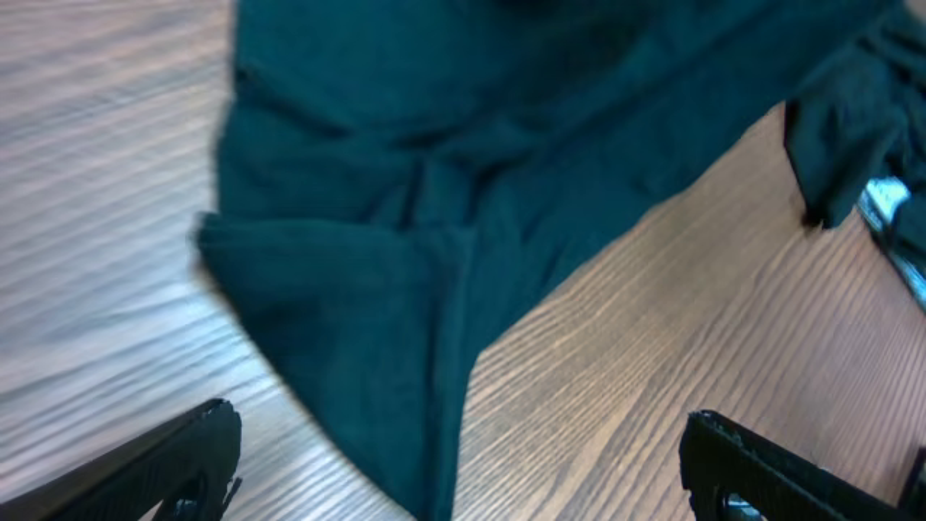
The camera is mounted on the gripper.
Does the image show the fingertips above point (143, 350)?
no
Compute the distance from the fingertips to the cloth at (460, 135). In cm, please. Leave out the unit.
20.4
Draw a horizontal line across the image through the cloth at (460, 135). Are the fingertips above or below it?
below
